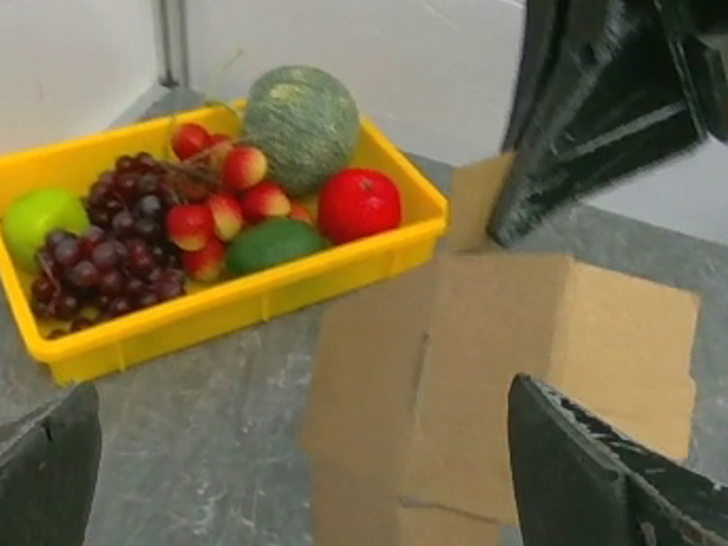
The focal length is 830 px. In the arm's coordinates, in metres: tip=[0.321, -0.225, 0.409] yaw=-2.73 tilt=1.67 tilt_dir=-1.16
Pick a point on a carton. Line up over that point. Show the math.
Carton: pixel (422, 352)
Going straight down, the gripper lands: below the image
Offset right in the image ~ 0.042 m
Offset up in the image ~ 0.102 m
Image right, in the arm's axes = (cos(yaw), sin(yaw)) = (cos(-2.73), sin(-2.73)) = (-0.916, -0.400)
Image up, in the arm's axes = (-sin(yaw), cos(yaw)) = (0.400, -0.916)
Move = offset right * image right + offset up * image up = 0.042 * (-0.916, -0.400) + 0.102 * (0.400, -0.916) = (0.002, -0.110) m
New position = tip + move = (0.321, -0.225) + (0.002, -0.110) = (0.323, -0.335) m
Length of the move = sqrt(0.002**2 + (-0.110)**2) = 0.110 m
Lined up to begin with (within 0.02 m)? 0.110 >= 0.02, so no
